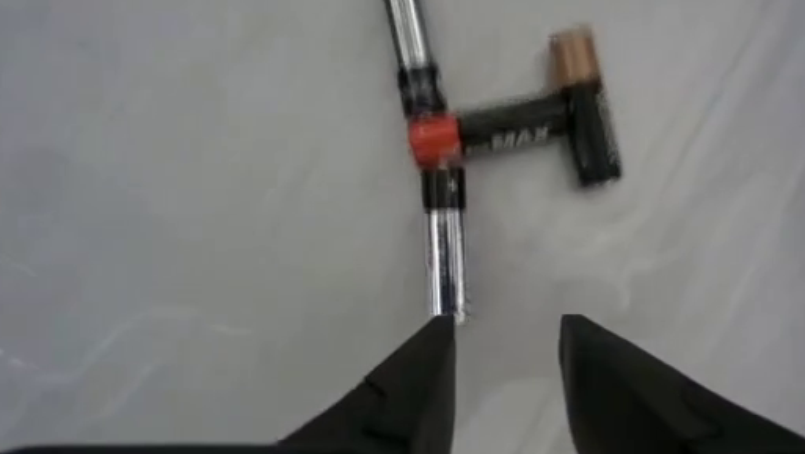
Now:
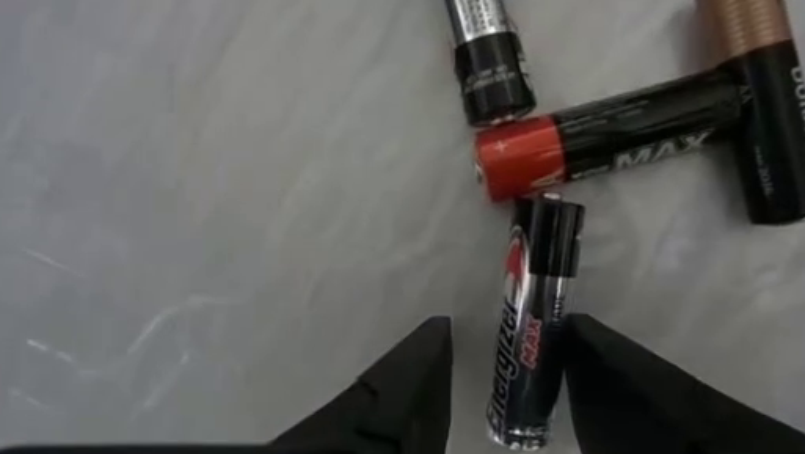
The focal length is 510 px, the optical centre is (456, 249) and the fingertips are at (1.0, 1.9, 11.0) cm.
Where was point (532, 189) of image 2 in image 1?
[443, 159]
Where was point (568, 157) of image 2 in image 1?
[462, 138]
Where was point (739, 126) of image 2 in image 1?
[569, 126]
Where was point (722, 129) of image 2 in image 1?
[557, 127]
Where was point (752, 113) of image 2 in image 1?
[575, 120]
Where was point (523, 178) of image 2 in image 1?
[435, 150]
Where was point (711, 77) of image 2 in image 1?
[553, 99]
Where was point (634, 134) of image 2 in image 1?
[504, 127]
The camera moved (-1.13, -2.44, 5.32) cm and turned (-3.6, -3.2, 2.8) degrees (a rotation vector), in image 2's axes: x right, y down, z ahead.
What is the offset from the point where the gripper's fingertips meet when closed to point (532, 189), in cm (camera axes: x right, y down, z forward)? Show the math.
Same point in image 1: (443, 159)
Lens distortion: small
Corrected for the turn = (443, 159) rotated by (3.6, 3.2, -2.8) degrees = (466, 126)
Disparity in x = 466 − 532 = -66 px
Pixels from centre = 466 − 456 = 10 px
Depth = (focal length × move right − pixels from centre × move ahead) / disparity = (510 × (-1.13) − 10 × 5.32) / (-66) = (-576.3 − 53.2) / (-66) = -629.5 / (-66) = 9.5 cm
Right of the camera = (x − centre x) × depth / focal length = (532 − 456) × 9.5 / 510 = 1.4 cm
Down from the camera = (y − centre y) × depth / focal length = (189 − 249) × 9.5 / 510 = -1.1 cm
Offset = (right, down, depth) − fingertips = (1.4, -1.1, 9.5) − (1.0, 1.9, 11.0) = (0.4, -3.0, -1.5) cm
Is that point where the fingertips would close? no
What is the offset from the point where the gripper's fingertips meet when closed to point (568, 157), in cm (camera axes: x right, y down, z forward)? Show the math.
Same point in image 1: (462, 138)
Lens distortion: small
Corrected for the turn = (462, 138) rotated by (3.6, 3.2, -2.8) degrees = (485, 103)
Disparity in x = 485 − 568 = -83 px
Pixels from centre = 485 − 456 = 29 px
Depth = (focal length × move right − pixels from centre × move ahead) / disparity = (510 × (-1.13) − 29 × 5.32) / (-83) = (-576.3 − 154.28) / (-83) = -730.58 / (-83) = 8.8 cm
Right of the camera = (x − centre x) × depth / focal length = (568 − 456) × 8.8 / 510 = 1.9 cm
Down from the camera = (y − centre y) × depth / focal length = (157 − 249) × 8.8 / 510 = -1.6 cm
Offset = (right, down, depth) − fingertips = (1.9, -1.6, 8.8) − (1.0, 1.9, 11.0) = (0.9, -3.5, -2.2) cm
Is that point where the fingertips would close? no
